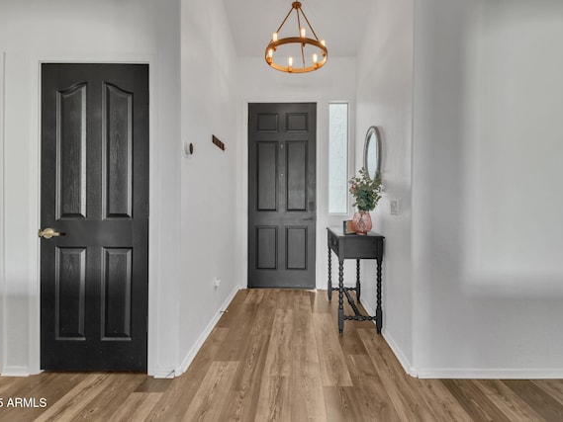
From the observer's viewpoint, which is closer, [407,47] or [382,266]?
[407,47]

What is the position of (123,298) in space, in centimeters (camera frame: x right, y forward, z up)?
(-106, 225, -59)

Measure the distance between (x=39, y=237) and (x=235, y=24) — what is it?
118 inches

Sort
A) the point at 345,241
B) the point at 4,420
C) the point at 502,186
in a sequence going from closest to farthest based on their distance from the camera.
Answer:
the point at 4,420 < the point at 502,186 < the point at 345,241

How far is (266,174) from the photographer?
450 centimetres

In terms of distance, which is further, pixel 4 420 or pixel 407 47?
pixel 407 47

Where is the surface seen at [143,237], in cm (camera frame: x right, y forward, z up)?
(-91, 224, -18)

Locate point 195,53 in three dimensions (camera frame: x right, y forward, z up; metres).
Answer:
(-0.65, 2.53, 1.19)

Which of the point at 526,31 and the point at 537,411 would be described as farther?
the point at 526,31

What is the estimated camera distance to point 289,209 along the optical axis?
449cm

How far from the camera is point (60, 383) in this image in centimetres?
211

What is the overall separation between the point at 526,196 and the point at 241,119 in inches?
133

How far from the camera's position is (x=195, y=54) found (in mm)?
2530

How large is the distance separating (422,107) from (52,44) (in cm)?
249

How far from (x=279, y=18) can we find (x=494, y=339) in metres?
3.65

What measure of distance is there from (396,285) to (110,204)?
7.04ft

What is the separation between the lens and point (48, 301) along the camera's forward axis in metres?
2.27

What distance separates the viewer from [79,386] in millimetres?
2064

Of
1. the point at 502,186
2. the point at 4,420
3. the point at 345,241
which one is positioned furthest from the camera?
the point at 345,241

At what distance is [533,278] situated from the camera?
83.5 inches

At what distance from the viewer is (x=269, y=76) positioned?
4480 millimetres

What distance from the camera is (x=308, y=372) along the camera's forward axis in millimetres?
2208

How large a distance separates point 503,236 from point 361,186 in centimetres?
118
